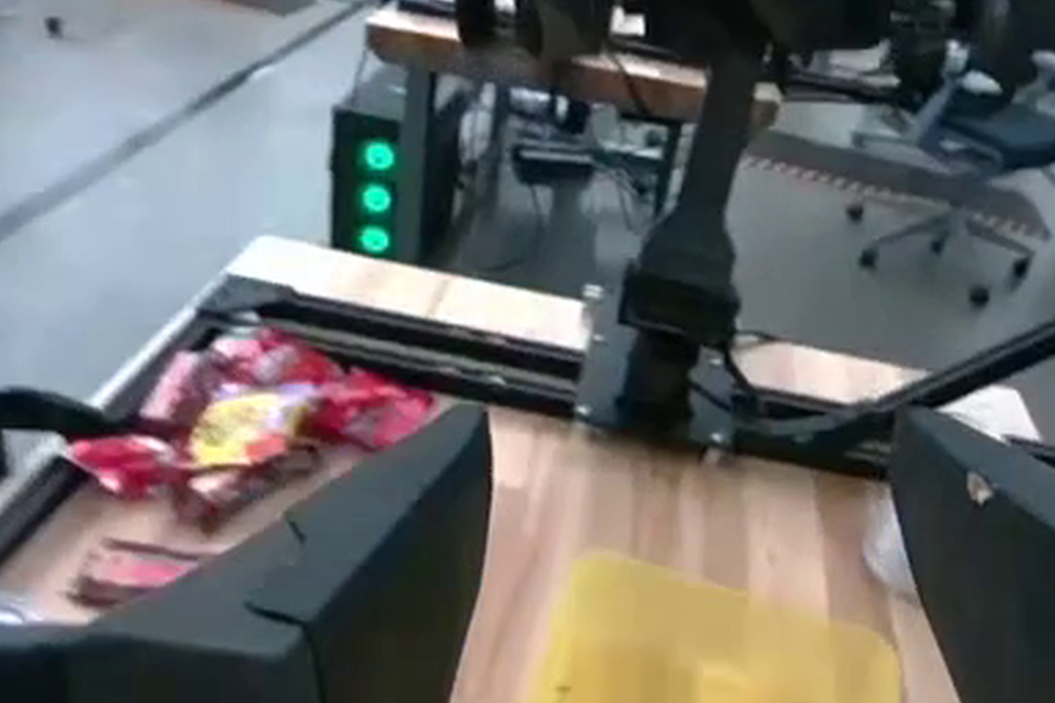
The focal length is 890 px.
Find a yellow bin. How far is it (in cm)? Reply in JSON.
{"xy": [704, 687], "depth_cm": 52.1}
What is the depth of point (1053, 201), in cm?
392.5
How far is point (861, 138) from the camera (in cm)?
385.2
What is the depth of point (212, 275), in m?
2.40
